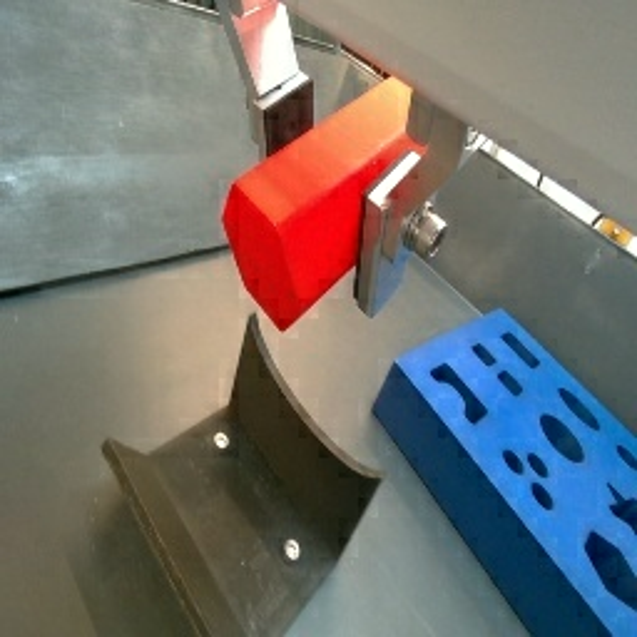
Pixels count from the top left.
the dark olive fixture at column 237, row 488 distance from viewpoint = 0.264 m
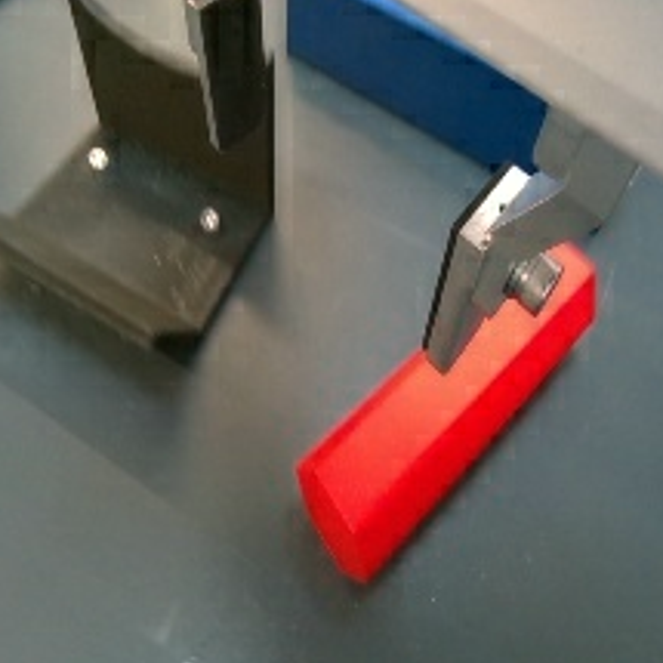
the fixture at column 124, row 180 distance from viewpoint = 0.266 m
